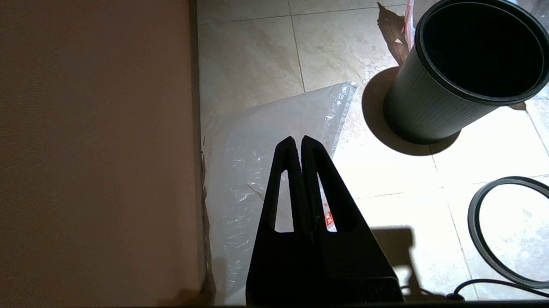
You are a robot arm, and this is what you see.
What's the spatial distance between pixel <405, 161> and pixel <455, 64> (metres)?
0.273 metres.
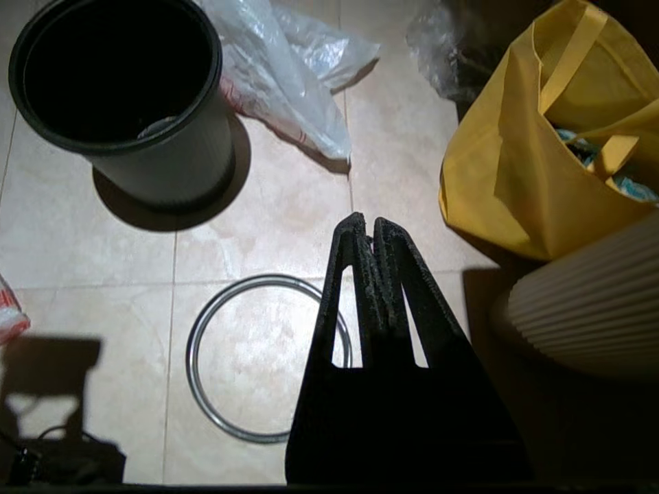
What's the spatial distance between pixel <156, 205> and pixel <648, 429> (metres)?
0.872 metres.
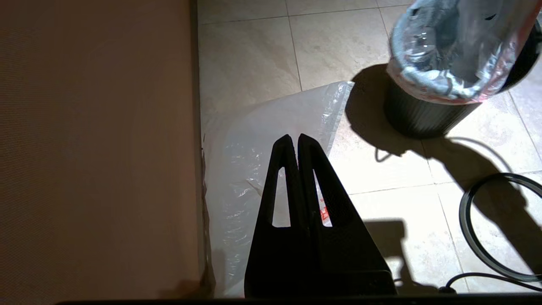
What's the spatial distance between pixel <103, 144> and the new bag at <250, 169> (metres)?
0.244 metres.
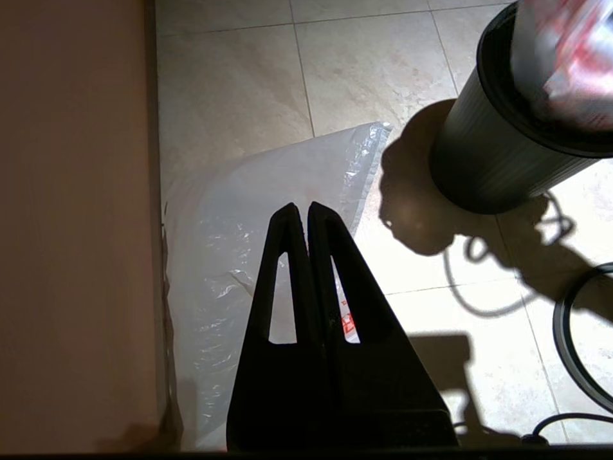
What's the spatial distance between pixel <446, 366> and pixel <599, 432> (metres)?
0.245 metres.
